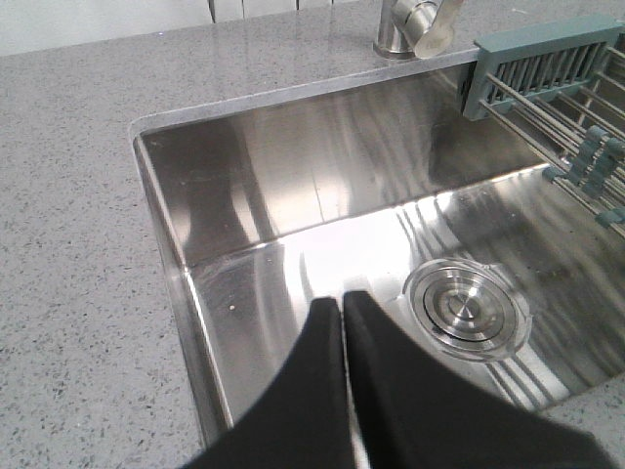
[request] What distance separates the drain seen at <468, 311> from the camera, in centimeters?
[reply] Approximately 57.3 cm
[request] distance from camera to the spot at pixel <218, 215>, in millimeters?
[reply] Approximately 553 mm
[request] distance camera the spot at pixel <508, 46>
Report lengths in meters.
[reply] Approximately 0.513 m
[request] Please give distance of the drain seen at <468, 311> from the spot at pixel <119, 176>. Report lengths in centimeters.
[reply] Approximately 42.1 cm
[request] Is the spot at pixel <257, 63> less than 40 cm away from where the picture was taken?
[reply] No
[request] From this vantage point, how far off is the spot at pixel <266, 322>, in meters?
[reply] Approximately 0.549 m
